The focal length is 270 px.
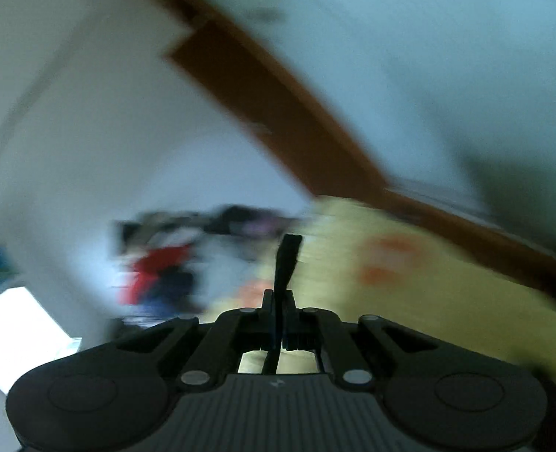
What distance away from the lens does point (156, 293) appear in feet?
5.992

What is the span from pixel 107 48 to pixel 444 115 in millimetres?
2914

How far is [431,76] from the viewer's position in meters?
0.437

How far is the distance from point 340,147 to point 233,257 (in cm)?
134.8

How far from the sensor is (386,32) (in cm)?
42.8

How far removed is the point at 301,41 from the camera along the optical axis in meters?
0.827

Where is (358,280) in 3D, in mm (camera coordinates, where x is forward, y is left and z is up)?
(348, -105, -72)

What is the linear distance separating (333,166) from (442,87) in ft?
6.599

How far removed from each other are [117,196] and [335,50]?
2404 millimetres

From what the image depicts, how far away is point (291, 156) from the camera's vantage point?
2.379m

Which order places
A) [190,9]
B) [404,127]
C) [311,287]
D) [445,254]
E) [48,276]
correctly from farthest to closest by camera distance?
[48,276] → [190,9] → [404,127] → [311,287] → [445,254]

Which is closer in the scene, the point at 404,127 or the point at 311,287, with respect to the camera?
the point at 311,287

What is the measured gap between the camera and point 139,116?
7.161 feet

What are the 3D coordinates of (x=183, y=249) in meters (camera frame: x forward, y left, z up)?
(2.139, 0.764, -0.187)

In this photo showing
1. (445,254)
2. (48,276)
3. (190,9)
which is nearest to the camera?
(445,254)

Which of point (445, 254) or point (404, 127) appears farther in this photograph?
point (404, 127)

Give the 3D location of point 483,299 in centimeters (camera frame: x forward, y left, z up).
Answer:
(18.3, -17.7, -6.2)

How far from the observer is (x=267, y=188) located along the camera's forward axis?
96.95 inches

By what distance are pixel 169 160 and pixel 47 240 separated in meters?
1.845

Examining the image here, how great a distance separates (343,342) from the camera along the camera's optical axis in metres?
0.071

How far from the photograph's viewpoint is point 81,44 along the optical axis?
183.8 centimetres

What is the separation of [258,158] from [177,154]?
2.417 feet
